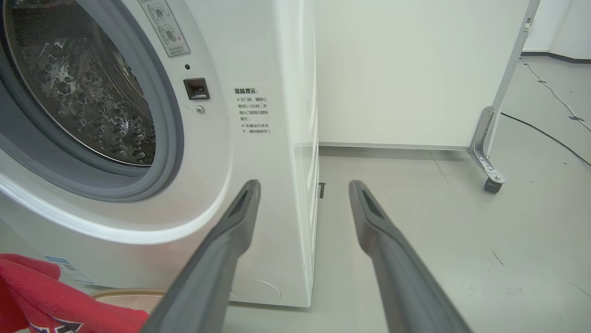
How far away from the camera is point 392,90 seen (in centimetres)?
70.4

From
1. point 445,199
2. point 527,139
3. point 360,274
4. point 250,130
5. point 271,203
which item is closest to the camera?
point 250,130

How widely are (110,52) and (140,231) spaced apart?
1.503 feet

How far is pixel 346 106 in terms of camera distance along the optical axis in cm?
76.0

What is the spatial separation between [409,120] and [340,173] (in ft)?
0.939

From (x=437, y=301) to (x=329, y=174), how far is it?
0.762 m

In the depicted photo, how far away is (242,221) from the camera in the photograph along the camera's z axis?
76mm

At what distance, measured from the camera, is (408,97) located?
0.708 m

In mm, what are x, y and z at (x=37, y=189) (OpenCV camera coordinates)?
(-396, 39, 336)

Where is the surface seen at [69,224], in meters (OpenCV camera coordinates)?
(-0.359, 0.096, 0.354)

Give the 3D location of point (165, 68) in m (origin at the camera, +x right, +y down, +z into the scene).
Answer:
(-0.115, -0.087, 0.205)

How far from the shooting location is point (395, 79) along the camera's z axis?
26.90 inches

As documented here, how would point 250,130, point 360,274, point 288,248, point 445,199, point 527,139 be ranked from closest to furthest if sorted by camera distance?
point 250,130 → point 288,248 → point 360,274 → point 445,199 → point 527,139

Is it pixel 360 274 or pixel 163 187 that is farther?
pixel 360 274

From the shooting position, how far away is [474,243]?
54.8 cm

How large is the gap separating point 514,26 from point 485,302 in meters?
0.663

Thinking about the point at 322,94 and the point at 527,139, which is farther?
the point at 527,139

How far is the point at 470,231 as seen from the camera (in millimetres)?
577

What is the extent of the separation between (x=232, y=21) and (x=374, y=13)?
0.577m

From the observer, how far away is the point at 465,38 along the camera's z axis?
23.04 inches

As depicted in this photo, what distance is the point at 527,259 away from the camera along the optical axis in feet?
1.634

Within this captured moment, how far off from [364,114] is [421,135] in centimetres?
21.1

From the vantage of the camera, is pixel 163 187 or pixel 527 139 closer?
pixel 163 187
